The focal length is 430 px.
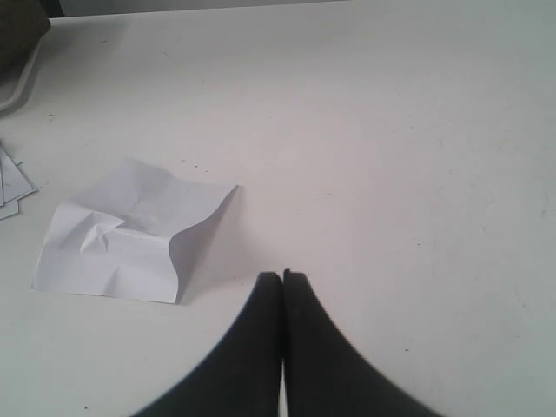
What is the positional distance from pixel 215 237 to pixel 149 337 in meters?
0.082

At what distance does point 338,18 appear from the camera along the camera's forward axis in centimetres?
60.1

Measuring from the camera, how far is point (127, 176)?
1.166 feet

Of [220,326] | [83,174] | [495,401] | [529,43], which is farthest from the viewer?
[529,43]

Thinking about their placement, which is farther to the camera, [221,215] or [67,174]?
[67,174]

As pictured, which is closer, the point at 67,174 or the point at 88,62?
the point at 67,174

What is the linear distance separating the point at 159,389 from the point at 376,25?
51.6cm

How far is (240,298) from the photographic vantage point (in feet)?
0.903

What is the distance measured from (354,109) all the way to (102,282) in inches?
11.22

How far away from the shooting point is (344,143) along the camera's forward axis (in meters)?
0.392

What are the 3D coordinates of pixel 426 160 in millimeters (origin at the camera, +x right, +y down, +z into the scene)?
(128, -25, 368)

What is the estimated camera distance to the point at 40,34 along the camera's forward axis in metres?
0.560

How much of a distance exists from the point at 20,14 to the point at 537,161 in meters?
0.574

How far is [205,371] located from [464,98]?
43.7 centimetres

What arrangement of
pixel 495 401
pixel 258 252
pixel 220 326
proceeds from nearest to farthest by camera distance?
pixel 495 401, pixel 220 326, pixel 258 252

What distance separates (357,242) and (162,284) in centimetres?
13.6

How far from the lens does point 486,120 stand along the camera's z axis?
40.9cm

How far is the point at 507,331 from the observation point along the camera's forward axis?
0.819 feet

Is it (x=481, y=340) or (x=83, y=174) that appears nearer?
(x=481, y=340)

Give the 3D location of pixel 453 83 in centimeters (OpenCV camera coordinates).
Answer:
(19.1, -11.3, 46.3)

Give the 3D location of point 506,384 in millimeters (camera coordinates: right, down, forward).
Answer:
(121, 103, 228)

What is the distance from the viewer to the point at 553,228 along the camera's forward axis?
1.001 feet

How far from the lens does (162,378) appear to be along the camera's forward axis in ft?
0.789
